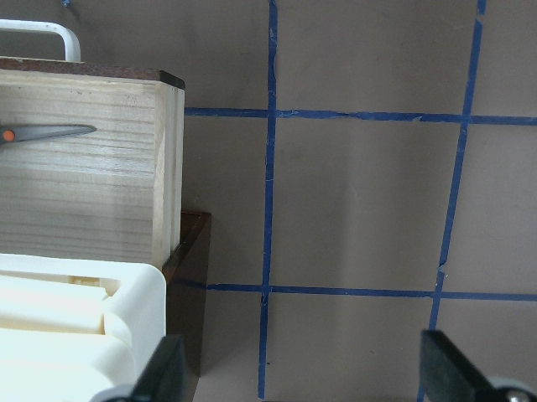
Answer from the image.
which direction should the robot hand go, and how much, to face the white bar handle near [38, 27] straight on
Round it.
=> Left: 0.21 meters and up: 0.19 meters.
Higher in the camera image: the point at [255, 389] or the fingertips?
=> The fingertips.
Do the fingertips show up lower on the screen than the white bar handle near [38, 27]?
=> Yes.
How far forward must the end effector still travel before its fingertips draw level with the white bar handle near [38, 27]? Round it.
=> 0.18 meters.
